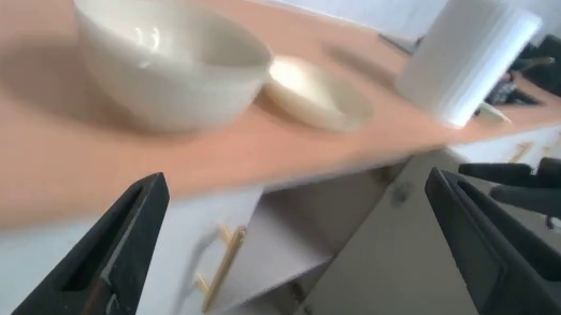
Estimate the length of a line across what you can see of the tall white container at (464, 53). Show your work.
Physical size ≈ 12.8 cm
Endpoints: (430, 30), (499, 76)
Size in pixels = √((499 - 430)² + (76 - 30)²) = 83 px
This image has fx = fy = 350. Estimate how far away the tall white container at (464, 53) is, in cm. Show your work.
Depth = focal length · physical size / size in pixels = 350 · 12.8 / 83 = 54.0 cm
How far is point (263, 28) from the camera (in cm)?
67.2
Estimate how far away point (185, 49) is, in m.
0.300
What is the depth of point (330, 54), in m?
0.698
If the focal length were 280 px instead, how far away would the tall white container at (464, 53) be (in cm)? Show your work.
Depth = focal length · physical size / size in pixels = 280 · 12.8 / 83 = 43.2 cm
